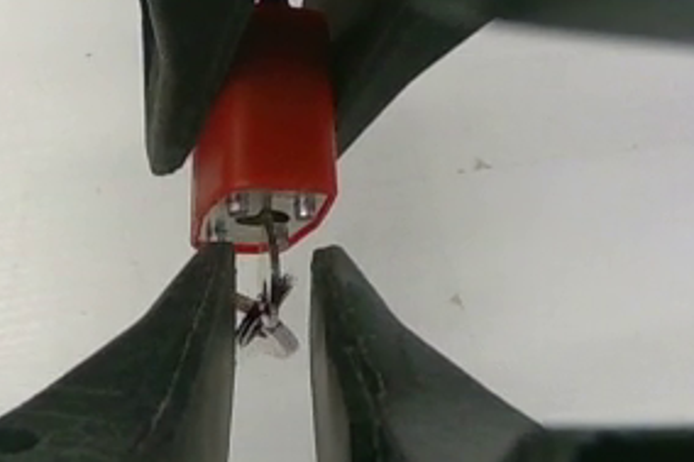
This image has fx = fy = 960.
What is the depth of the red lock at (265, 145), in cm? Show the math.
Real size: about 3.8 cm
Edge pixels: (262, 251), (270, 6)
Size in the image = sqrt((270 - 262)^2 + (251 - 6)^2) = 245 px
Depth = focal length * real size / size in the image = 960 * 3.8 / 245 = 14.9 cm
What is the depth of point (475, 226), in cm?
38.6
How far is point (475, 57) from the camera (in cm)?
42.4
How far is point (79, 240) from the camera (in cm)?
35.1
